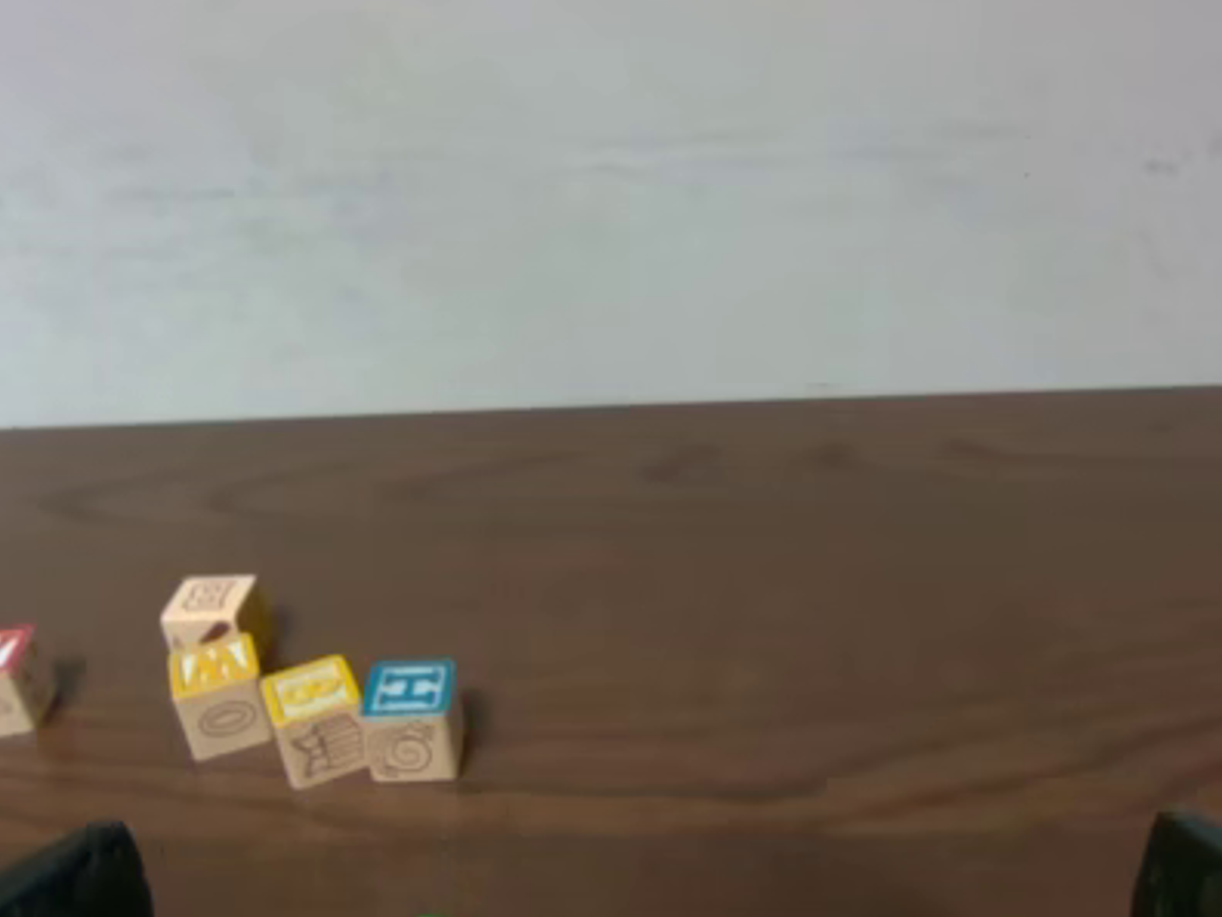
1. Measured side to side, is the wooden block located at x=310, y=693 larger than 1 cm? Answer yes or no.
yes
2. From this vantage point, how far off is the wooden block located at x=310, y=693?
34.1 cm
